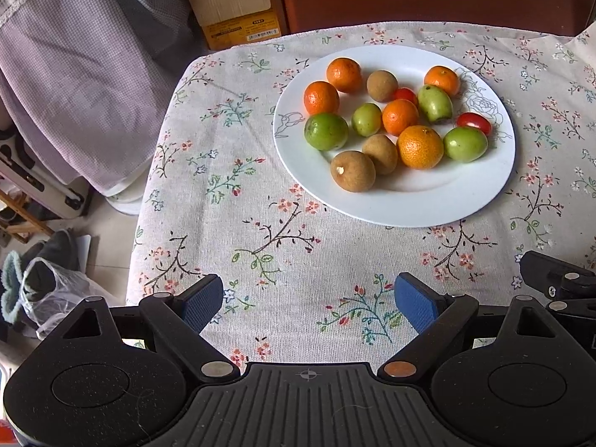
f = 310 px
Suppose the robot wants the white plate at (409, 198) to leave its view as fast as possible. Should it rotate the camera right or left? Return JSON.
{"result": "left"}
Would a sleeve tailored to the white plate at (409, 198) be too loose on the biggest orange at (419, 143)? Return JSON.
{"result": "yes"}
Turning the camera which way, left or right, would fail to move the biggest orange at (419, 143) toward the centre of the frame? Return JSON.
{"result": "left"}
